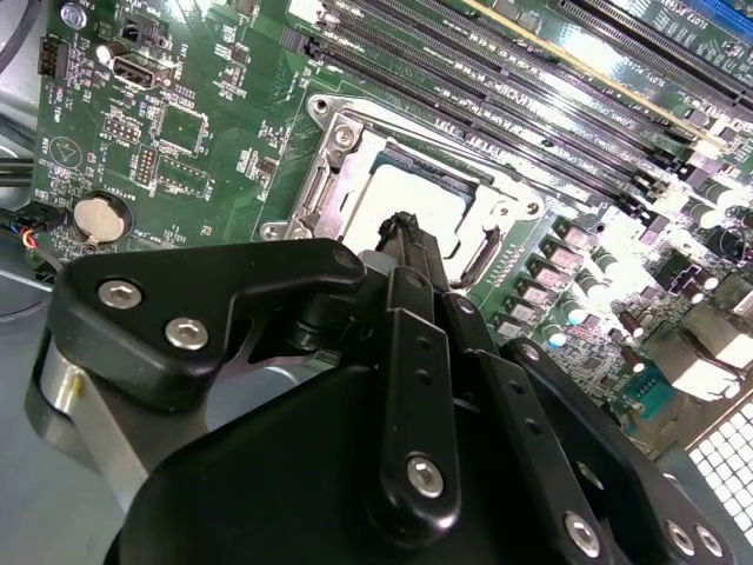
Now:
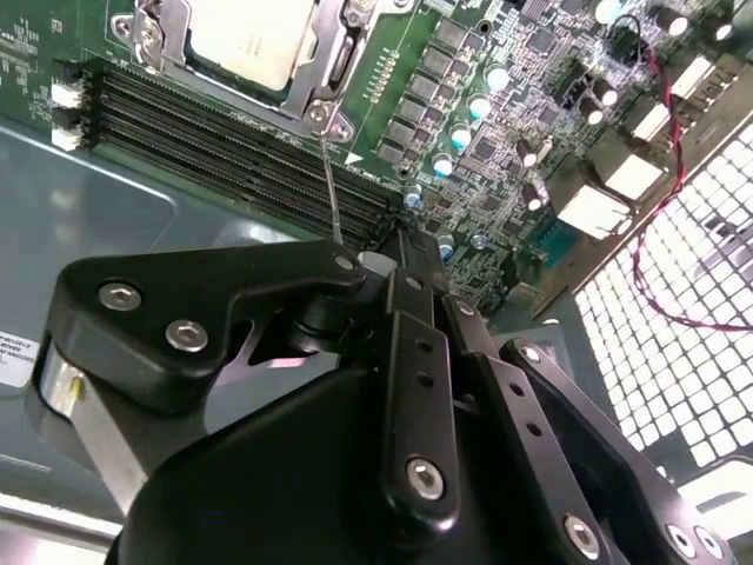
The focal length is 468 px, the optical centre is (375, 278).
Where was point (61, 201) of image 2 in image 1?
hidden
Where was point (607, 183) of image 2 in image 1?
[718, 356]
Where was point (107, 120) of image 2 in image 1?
hidden
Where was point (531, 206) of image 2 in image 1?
[635, 369]
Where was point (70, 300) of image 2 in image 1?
on the gripper
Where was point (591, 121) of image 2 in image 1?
[693, 301]
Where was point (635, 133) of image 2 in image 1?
[734, 311]
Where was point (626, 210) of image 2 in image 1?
[732, 377]
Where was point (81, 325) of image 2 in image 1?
on the gripper
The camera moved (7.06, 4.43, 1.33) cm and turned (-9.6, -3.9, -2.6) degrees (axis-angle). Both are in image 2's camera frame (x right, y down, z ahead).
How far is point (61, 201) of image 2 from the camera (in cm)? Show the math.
In image 1: hidden, so can't triangulate
Estimated depth ~ 19.6 cm
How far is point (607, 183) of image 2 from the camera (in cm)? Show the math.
In image 1: (718, 356)
Lens distortion: small
With the camera's turn undone = (718, 356) rotated by (9.6, 3.9, 2.6) degrees = (761, 296)
Disparity in x = 761 - 607 = 154 px
Pixels from centre = 761 - 375 = 386 px
Depth = (focal length * move right - pixels from centre * move ahead) / disparity = (468 * 7.06 - 386 * 1.33) / 154 = (3304.08 - 513.38) / 154 = 2790.7 / 154 = 18.1 cm
